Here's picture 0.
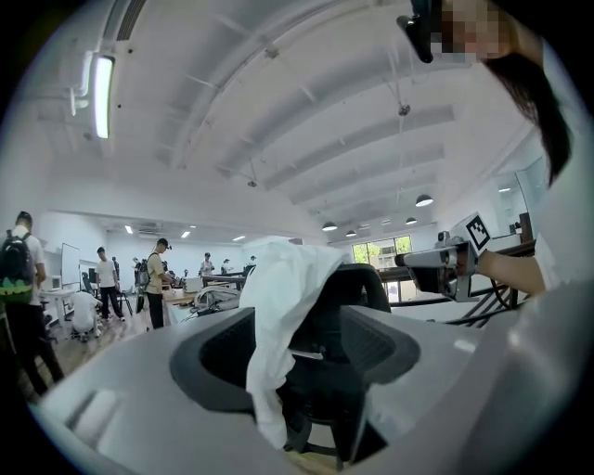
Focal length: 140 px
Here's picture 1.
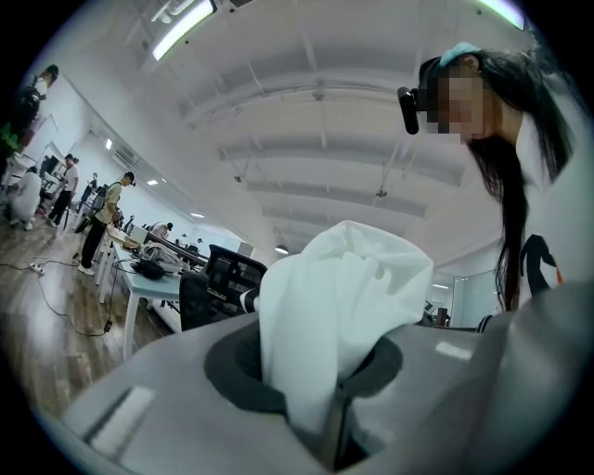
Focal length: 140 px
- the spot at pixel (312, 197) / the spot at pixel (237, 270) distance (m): 3.77
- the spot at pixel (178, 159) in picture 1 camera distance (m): 2.30
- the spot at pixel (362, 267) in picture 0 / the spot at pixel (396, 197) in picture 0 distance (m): 5.98
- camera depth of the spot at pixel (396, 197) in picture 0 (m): 4.66
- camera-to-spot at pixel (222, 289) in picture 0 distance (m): 1.04
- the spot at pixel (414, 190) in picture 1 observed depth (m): 2.56
